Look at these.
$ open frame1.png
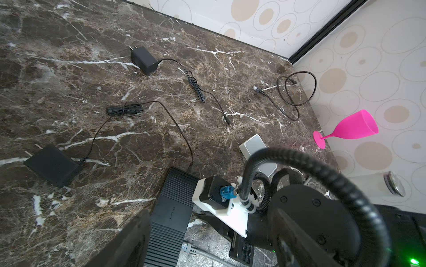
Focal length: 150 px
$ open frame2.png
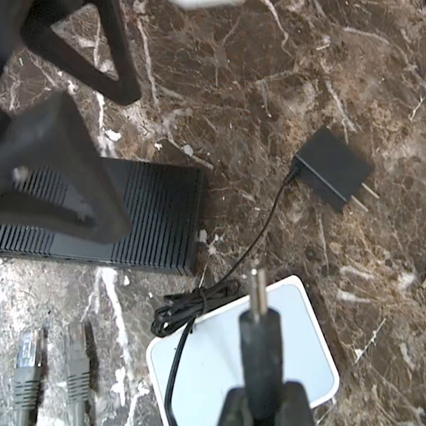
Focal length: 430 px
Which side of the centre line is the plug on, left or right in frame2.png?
right

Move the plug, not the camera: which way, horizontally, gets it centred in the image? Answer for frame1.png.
right

